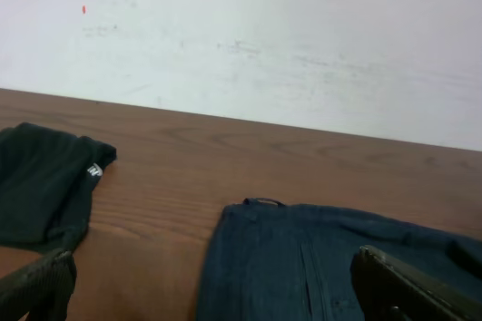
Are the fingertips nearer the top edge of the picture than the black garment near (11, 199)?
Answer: No.
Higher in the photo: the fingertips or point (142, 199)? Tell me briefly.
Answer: Point (142, 199) is higher in the photo.
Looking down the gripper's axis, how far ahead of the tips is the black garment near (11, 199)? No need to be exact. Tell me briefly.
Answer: Still 7in.
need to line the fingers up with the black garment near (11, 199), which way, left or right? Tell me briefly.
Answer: From what I can see, left.
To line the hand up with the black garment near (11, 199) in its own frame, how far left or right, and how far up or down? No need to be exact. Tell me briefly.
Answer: Shift 8in to the left and 4in down.
